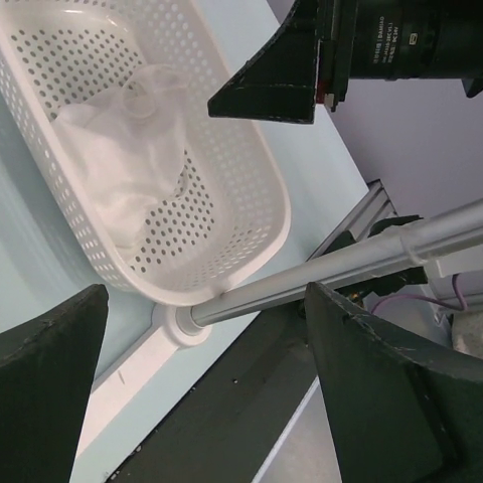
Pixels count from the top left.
How far are you from the basket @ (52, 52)? Measure from the fingertips.
14.4 in, roughly.

